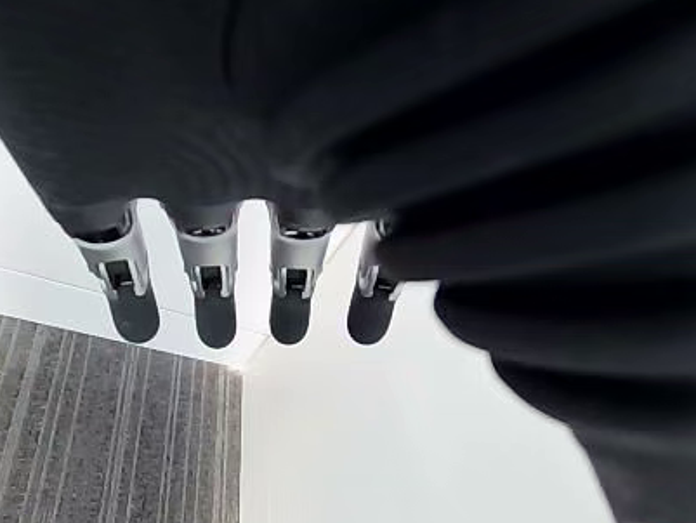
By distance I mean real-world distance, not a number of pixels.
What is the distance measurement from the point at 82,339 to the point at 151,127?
2.128 feet

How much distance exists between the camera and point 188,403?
2.128 feet

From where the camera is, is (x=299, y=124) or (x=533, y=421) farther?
(x=533, y=421)

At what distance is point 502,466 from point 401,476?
0.10 metres

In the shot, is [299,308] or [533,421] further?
[533,421]

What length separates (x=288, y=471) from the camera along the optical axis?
542 mm

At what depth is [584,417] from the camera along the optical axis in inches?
2.86

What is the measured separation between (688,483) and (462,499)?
0.930ft

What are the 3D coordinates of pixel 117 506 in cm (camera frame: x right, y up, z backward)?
(-25.5, -27.0, -53.7)

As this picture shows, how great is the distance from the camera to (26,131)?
6.6cm

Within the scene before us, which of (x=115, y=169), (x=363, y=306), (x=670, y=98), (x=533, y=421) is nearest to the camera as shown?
(x=670, y=98)

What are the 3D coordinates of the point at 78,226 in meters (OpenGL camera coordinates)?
(-0.055, 0.007, -0.103)

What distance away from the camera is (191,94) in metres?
0.06

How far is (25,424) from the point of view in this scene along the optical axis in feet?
1.75

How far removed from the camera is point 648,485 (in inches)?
2.88

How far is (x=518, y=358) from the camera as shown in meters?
0.08

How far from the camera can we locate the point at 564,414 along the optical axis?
0.248 ft

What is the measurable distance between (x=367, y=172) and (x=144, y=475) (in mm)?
614

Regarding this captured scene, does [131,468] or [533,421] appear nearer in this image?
[533,421]

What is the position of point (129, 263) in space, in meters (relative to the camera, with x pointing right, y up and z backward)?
(-0.054, 0.000, -0.125)

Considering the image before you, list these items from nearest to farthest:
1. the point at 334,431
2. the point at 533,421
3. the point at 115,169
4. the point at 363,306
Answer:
the point at 115,169 < the point at 363,306 < the point at 533,421 < the point at 334,431

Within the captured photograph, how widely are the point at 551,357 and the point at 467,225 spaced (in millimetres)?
21

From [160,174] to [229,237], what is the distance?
0.187ft
